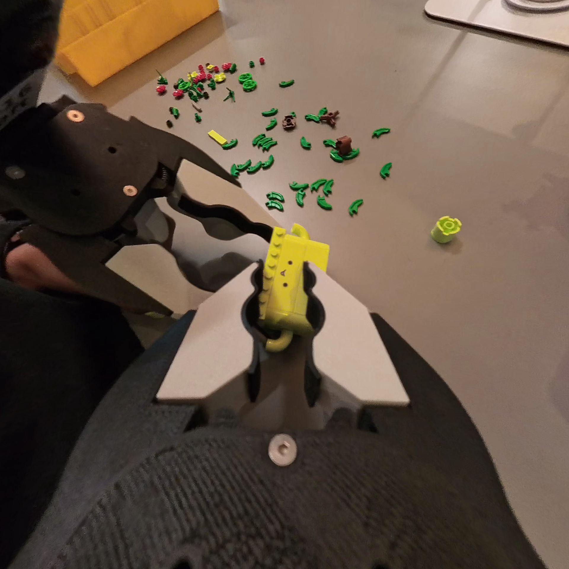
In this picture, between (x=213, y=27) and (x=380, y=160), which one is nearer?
(x=380, y=160)

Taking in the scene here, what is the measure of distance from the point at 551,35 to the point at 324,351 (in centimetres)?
43.6

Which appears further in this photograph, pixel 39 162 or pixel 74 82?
pixel 74 82

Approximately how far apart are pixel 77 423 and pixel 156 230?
0.117 meters

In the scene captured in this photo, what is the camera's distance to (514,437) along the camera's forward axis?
135 millimetres

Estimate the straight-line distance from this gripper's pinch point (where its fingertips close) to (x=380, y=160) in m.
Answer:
0.163

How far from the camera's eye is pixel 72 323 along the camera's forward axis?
16.4 centimetres

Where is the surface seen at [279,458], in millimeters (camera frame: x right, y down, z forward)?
(-1, 37, 51)

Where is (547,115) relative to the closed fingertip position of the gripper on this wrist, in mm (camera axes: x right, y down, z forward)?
(243, -142, 68)

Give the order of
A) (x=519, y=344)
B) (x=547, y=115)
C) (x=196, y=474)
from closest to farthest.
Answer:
(x=196, y=474)
(x=519, y=344)
(x=547, y=115)

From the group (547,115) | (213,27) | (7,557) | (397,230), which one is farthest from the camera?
(213,27)

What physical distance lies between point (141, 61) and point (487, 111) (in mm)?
509

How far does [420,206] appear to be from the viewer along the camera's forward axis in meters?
0.206

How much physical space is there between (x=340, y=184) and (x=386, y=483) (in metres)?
0.230

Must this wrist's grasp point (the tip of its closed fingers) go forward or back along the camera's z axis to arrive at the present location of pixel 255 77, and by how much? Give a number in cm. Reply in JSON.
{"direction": "forward", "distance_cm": 17.2}

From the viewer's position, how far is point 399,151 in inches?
9.18

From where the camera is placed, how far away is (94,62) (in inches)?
14.44

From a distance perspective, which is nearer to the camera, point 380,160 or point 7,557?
point 7,557

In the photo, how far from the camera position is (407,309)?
0.173 meters

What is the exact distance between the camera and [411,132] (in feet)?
0.789

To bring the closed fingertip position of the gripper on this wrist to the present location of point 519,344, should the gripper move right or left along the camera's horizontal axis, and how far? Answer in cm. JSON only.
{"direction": "right", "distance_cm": 15.1}

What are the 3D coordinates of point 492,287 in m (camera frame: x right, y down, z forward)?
(0.148, 0.002, 0.170)

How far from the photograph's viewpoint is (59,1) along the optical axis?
0.219 ft

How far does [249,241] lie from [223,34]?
0.409 m

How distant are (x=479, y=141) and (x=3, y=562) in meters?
0.404

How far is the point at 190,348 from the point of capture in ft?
0.255

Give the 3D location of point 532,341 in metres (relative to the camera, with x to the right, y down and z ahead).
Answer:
(0.159, 0.036, 0.153)
